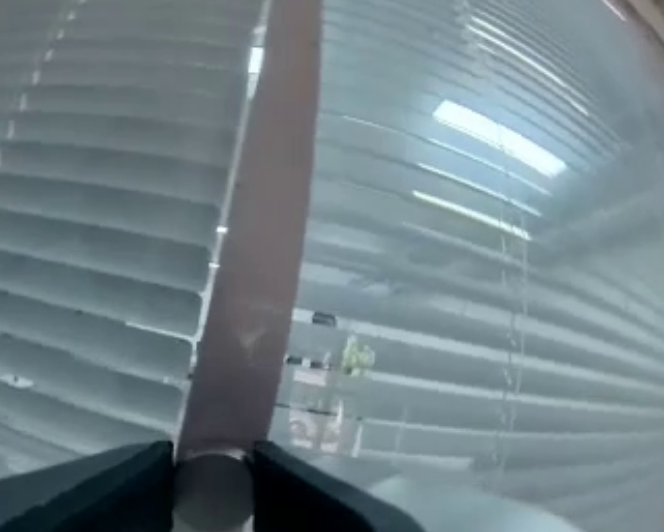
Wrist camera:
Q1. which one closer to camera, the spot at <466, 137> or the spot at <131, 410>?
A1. the spot at <131, 410>

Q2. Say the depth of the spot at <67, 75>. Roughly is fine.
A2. approx. 14 cm

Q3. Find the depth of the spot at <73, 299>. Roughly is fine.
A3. approx. 12 cm

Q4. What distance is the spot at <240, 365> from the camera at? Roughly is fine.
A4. approx. 11 cm

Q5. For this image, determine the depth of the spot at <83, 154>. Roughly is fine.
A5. approx. 14 cm

